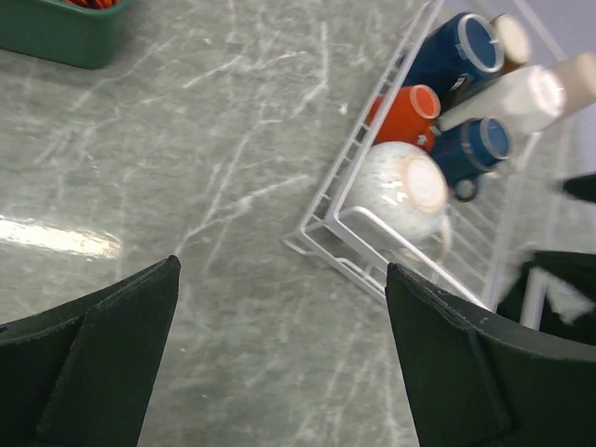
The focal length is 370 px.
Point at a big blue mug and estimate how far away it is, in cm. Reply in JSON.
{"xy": [462, 51], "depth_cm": 38.1}
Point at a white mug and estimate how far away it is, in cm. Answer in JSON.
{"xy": [526, 98], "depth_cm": 38.8}
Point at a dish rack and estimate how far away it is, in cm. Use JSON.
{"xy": [470, 272], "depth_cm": 50.8}
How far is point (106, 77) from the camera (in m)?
0.328
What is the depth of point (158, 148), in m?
0.337
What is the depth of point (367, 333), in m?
0.404
